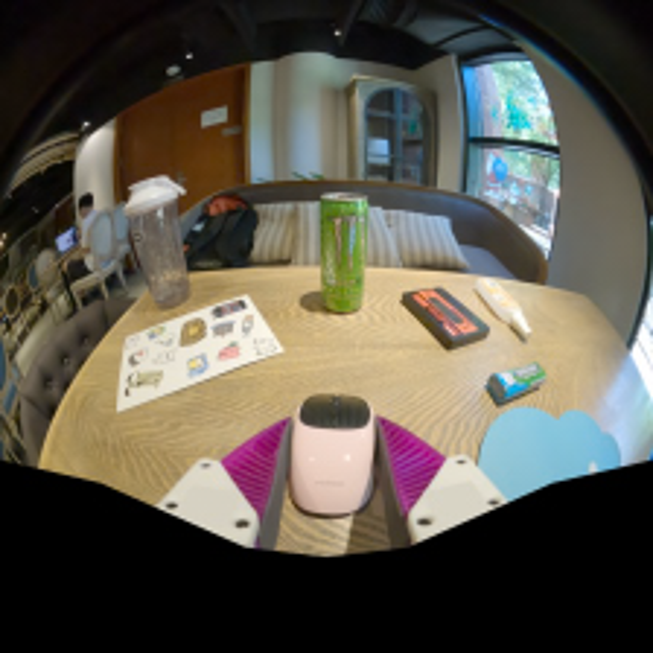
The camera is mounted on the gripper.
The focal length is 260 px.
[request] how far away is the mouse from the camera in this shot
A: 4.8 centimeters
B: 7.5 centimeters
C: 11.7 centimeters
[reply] C
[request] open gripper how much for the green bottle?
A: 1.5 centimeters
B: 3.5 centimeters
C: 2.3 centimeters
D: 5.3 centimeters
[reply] D
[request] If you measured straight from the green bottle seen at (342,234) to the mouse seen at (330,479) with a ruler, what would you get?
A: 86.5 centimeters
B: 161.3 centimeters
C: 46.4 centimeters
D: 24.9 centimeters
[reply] D
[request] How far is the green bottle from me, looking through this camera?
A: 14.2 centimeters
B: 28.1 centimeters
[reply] B
